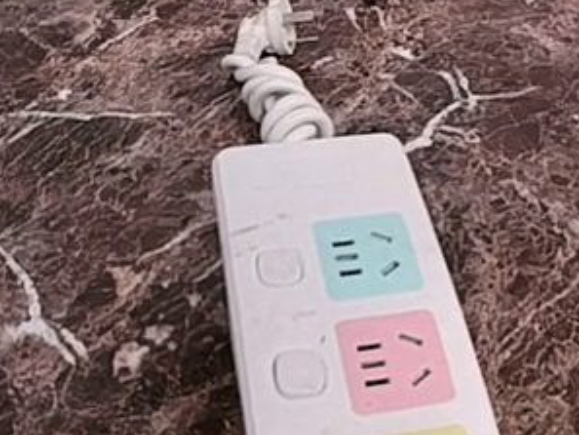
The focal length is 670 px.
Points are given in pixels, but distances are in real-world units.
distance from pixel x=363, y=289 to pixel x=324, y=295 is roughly 1.4cm
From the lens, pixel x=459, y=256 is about 27.4cm away.
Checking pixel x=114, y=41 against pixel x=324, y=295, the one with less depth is pixel x=324, y=295.
